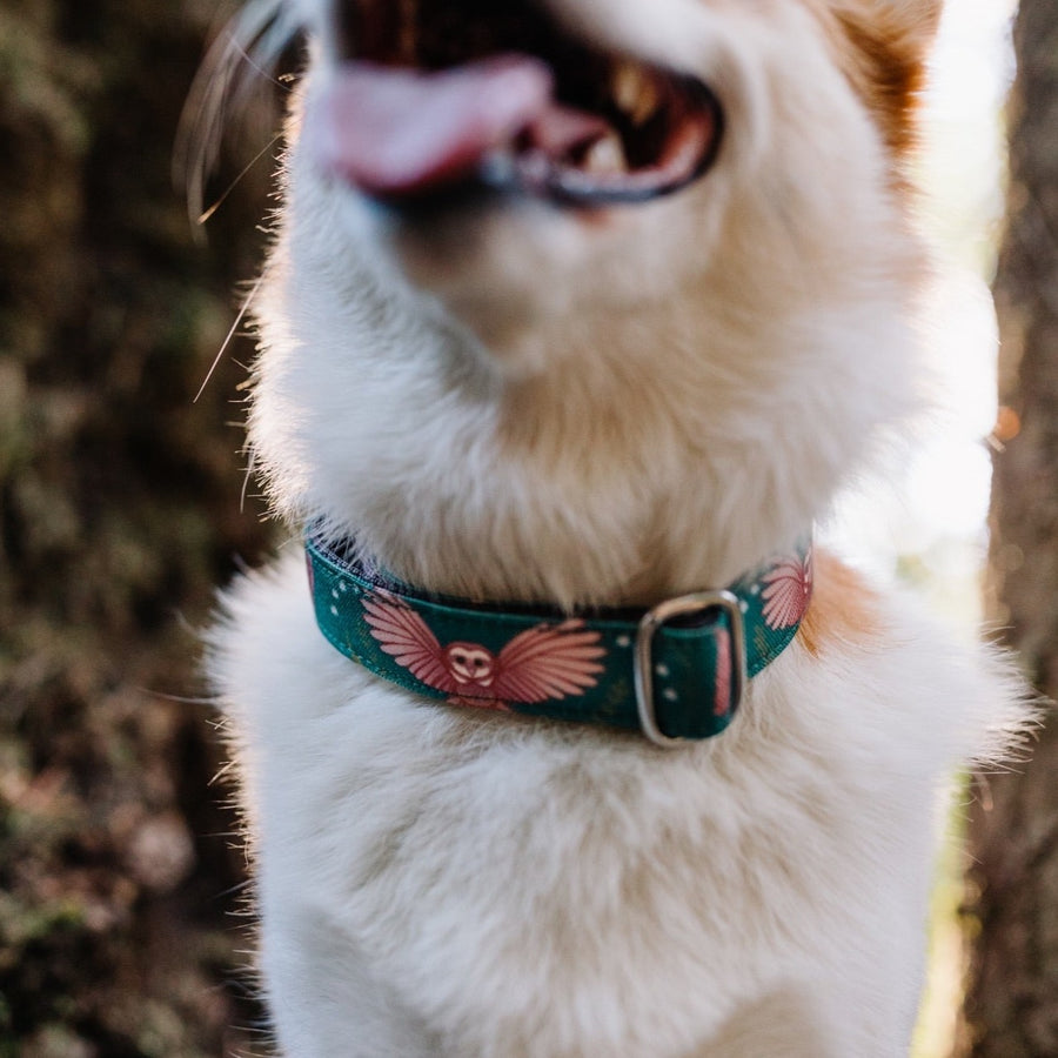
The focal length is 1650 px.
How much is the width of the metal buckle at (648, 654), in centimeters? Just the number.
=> 3
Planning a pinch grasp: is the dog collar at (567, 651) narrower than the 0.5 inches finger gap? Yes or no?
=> No.
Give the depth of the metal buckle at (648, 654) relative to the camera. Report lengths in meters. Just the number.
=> 0.38
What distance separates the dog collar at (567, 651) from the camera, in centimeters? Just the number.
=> 38
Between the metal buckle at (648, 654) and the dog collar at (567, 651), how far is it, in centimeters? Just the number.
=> 2
